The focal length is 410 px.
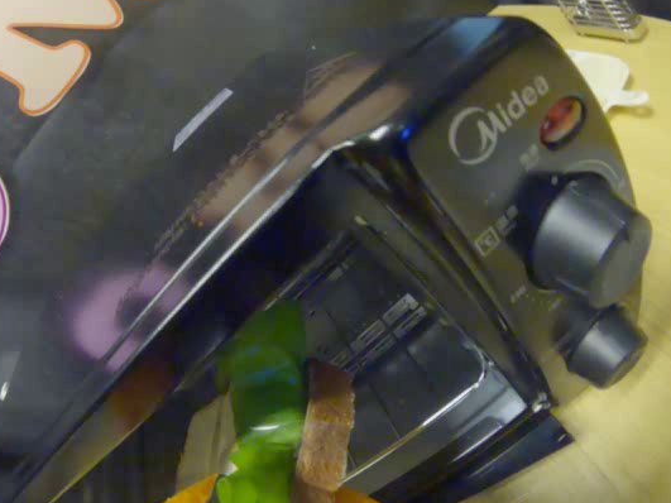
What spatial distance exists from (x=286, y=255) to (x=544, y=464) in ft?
0.635

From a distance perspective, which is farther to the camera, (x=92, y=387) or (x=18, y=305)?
(x=18, y=305)

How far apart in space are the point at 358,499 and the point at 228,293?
83 mm

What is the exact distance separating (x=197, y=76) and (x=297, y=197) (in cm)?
48.3

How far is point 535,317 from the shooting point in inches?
4.74

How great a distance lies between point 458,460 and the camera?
0.170m

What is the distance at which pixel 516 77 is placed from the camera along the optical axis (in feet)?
0.253

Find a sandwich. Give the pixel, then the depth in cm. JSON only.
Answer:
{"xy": [284, 440], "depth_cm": 10.4}

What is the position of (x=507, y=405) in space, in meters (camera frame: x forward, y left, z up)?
(0.167, -0.082, -0.076)

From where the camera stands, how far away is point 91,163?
0.469m

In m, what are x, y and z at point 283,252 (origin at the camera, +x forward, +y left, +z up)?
(0.084, 0.011, 0.000)

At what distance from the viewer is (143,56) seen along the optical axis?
42.4 centimetres

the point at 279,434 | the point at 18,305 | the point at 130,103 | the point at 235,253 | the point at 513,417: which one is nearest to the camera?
the point at 235,253

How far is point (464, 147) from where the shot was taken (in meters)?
0.082

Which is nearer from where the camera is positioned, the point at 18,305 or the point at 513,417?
the point at 513,417

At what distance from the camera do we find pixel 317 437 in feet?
0.335

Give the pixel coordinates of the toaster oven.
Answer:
[417, 263]

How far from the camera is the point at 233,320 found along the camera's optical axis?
3.42 inches

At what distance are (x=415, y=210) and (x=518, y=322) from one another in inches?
2.40
